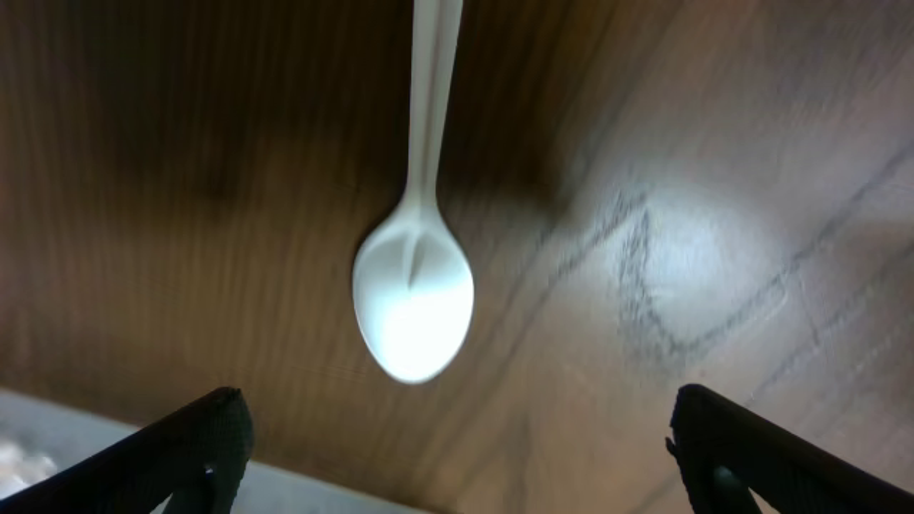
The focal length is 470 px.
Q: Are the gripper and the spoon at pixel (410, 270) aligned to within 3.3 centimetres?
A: Yep.
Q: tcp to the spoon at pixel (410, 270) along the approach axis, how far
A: About 0.057 metres.
